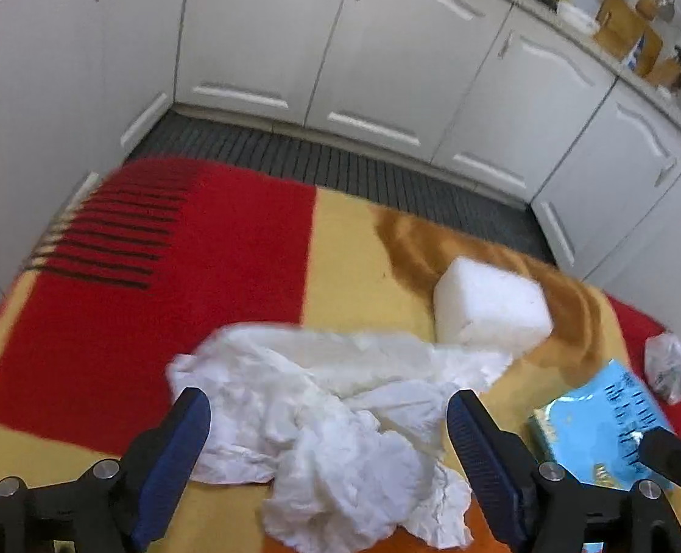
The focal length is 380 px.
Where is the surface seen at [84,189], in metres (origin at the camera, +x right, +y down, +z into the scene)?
(-0.549, -0.200, 0.660)

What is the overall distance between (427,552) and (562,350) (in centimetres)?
15.4

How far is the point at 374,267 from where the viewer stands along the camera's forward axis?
20.1 cm

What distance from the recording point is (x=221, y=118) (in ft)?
3.763

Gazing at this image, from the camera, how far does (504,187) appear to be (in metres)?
1.320

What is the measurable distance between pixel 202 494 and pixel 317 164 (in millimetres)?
1128

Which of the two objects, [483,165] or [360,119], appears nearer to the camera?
[360,119]

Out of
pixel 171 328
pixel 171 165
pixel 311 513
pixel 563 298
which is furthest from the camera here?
pixel 563 298

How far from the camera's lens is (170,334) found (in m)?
0.143

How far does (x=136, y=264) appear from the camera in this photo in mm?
158

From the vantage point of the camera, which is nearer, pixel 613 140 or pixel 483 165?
pixel 613 140

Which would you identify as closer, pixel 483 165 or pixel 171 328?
pixel 171 328

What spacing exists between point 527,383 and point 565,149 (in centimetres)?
132.8

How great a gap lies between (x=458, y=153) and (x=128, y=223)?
1256mm

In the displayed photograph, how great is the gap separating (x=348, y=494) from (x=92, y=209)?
185 mm

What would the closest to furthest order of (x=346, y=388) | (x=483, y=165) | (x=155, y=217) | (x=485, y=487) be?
(x=485, y=487), (x=346, y=388), (x=155, y=217), (x=483, y=165)

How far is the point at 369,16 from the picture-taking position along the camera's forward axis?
0.882 meters

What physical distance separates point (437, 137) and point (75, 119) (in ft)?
3.521

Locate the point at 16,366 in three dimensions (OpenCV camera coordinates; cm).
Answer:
(-13.4, 3.5, 10.9)

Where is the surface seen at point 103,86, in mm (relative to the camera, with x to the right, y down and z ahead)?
(-486, -410, 597)

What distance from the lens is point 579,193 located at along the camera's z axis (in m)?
1.089

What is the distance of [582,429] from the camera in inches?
5.33

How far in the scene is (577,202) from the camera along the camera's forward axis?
109.5 cm
